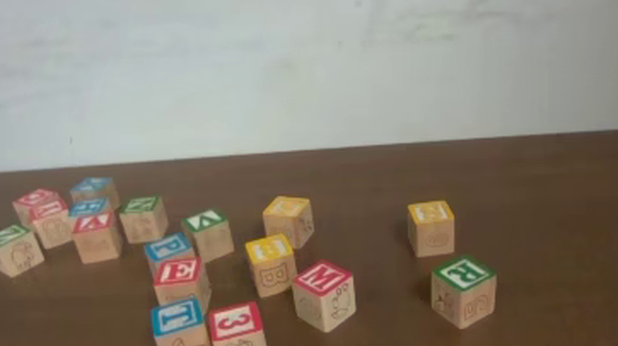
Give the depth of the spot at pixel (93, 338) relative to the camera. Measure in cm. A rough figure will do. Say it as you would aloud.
Thirty-eight centimetres.

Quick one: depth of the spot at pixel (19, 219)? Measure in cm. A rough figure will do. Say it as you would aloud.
Fifty-six centimetres.

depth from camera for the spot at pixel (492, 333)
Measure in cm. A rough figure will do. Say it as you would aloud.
Thirty-four centimetres.

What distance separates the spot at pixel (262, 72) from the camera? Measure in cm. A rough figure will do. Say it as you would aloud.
Sixty centimetres.

